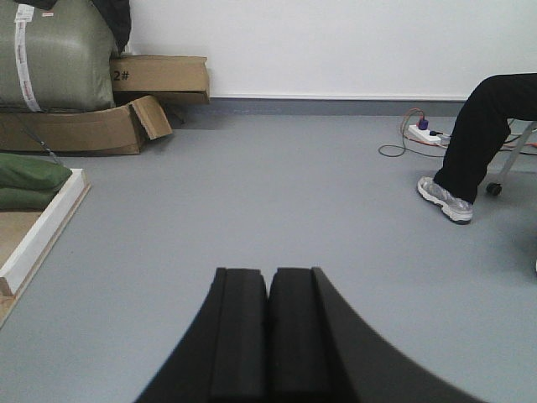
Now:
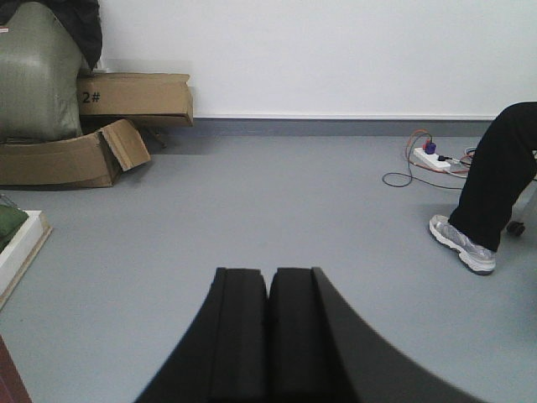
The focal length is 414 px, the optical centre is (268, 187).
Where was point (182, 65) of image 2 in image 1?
[200, 50]
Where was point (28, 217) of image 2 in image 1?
[72, 173]
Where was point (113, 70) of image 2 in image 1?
[139, 53]
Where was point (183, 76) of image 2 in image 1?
[201, 58]
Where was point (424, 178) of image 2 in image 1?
[417, 149]
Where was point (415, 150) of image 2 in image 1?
[410, 127]
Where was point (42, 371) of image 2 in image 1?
[94, 286]
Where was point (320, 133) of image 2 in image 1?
[323, 113]
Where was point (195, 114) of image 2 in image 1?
[211, 94]
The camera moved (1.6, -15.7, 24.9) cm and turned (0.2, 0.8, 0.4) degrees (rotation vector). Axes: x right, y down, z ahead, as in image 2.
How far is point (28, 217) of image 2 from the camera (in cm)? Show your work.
Same point in image 1: (72, 173)
Lens distortion: small
With the camera's turn undone = (72, 173) rotated by (-0.2, -0.8, -0.4) degrees = (65, 176)
Shift in y = 176 - 217 = -41 px
Pixels from centre = 176 - 187 = -11 px
Depth = (focal length · move down - pixels from centre · move ahead) / shift = (414 · (-15.7) - (-11) · 24.9) / (-41) = (-6499.8 - (-273.9)) / (-41) = -6225.9 / (-41) = 151.9 cm
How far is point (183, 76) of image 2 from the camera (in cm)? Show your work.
Same point in image 1: (201, 58)
Lens distortion: small
With the camera's turn undone = (201, 58) rotated by (-0.2, -0.8, -0.4) degrees = (194, 60)
Shift in y = 60 - 76 = -16 px
Pixels from centre = 60 - 187 = -127 px
Depth = (focal length · move down - pixels from centre · move ahead) / shift = (414 · (-15.7) - (-127) · 24.9) / (-16) = (-6499.8 - (-3162.3)) / (-16) = -3337.5 / (-16) = 208.6 cm
